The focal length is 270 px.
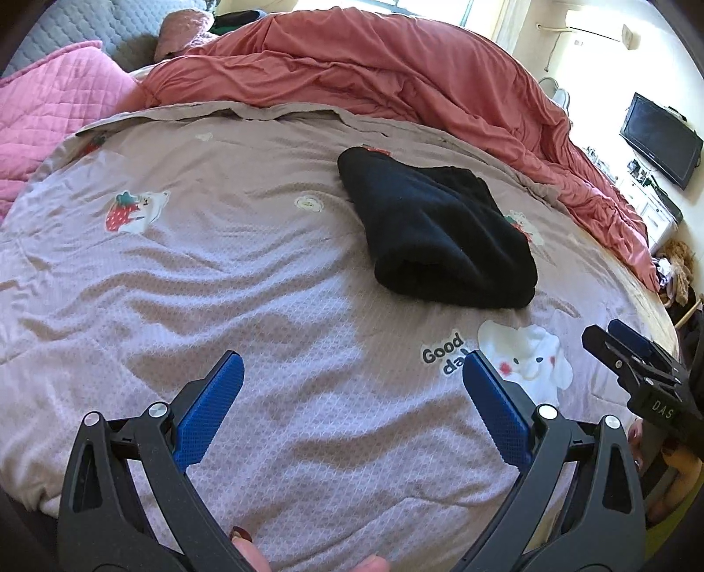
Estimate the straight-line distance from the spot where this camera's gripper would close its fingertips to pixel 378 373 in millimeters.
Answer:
56

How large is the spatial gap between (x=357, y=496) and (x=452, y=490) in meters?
0.063

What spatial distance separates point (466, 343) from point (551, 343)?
11.7 cm

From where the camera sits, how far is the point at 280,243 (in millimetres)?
246

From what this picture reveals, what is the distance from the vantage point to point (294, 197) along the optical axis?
30.7 cm

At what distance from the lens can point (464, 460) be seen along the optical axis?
14.0 cm

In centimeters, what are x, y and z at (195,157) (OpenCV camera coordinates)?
(-22.9, -18.1, 32.2)

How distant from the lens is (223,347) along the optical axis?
159mm

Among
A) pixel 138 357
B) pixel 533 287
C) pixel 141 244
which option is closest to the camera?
pixel 138 357

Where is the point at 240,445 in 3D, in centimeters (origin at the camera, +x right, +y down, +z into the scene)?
(-6.2, 9.1, 12.1)

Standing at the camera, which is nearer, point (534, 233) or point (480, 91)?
point (534, 233)

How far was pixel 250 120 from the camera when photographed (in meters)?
0.468

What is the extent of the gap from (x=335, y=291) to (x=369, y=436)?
115mm

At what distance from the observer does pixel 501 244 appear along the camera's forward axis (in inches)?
9.70

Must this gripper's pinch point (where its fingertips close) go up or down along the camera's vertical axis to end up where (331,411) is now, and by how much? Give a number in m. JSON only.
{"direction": "down", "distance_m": 0.044}

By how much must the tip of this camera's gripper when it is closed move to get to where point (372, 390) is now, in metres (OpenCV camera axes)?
(0.014, 0.037, 0.036)

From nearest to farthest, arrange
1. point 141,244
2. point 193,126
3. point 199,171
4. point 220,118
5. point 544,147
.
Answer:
point 141,244, point 199,171, point 193,126, point 220,118, point 544,147

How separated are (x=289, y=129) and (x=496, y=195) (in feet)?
1.411

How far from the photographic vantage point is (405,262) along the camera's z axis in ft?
0.691

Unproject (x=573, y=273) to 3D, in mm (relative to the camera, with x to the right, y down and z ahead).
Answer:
(401, -14, 366)

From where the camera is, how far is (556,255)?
386mm

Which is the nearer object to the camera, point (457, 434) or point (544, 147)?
point (457, 434)

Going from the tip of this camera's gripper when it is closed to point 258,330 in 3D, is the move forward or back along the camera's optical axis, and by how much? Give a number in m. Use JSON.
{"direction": "forward", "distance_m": 0.043}

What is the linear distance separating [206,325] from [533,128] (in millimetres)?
1041

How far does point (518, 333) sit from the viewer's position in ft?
0.774

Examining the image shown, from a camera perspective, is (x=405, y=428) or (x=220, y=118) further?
(x=220, y=118)

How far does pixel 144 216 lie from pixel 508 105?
929mm
